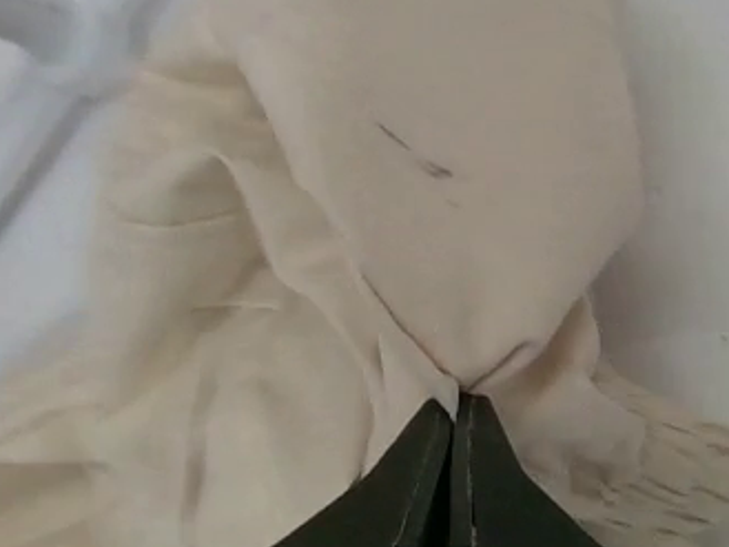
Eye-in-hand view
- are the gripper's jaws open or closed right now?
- the gripper looks closed, with its dark tips together.
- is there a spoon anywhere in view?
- no, there isn't
- Give me the depth of the point at (650, 40). (in cm) Tell me briefly.
- The point at (650, 40) sits 30.8 centimeters from the camera.
- i need the depth for the point at (670, 94)
(in cm) Tell me briefly.
- The depth of the point at (670, 94) is 30.3 centimeters.
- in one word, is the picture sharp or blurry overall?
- blurry
- whether the cloth at (419, 142) is farther from the viewer than the point at (74, 94)
True or false?
- false
